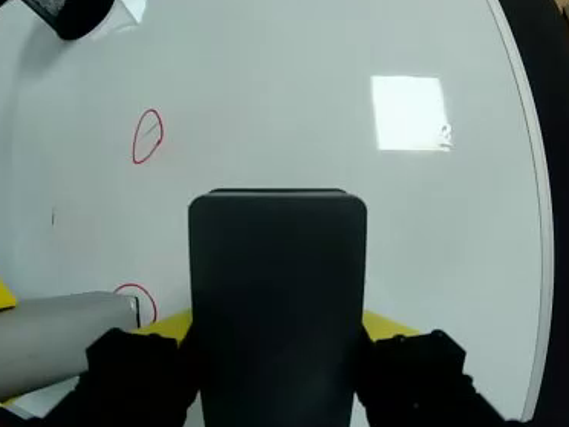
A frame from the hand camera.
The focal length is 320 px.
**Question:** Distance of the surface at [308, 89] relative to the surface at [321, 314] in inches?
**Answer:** 7.6

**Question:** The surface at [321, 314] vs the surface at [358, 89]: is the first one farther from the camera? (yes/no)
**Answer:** no

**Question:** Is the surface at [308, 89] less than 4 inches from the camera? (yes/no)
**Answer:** no

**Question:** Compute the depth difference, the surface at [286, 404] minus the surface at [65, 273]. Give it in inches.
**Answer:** -5.7

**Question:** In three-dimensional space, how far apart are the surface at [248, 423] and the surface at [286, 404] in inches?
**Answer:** 0.6

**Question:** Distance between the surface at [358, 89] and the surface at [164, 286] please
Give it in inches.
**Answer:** 8.5

